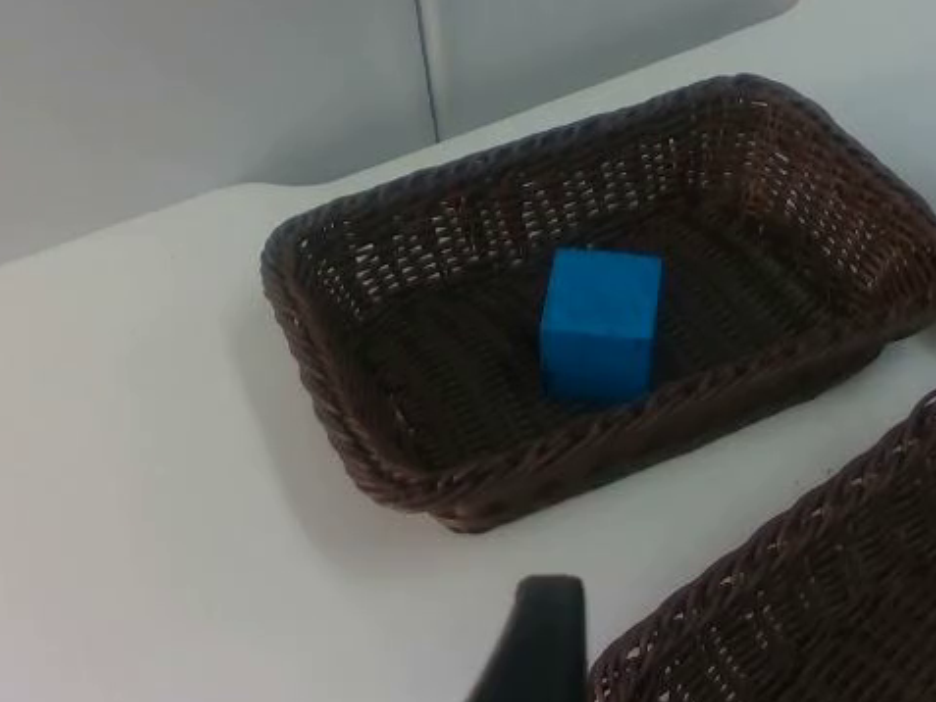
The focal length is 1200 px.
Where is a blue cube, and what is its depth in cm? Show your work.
Position in the image: (599, 316)
Endpoints: (591, 400), (605, 252)
Span in pixels = √((605 - 591)² + (400 - 252)²) = 149 px
Physical span ≈ 6.8 cm
Distance = focal length · physical span / span in pixels = 1200 · 6.8 / 149 = 54.8 cm
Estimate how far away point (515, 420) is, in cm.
55.2
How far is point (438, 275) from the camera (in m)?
0.609
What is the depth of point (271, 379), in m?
0.599
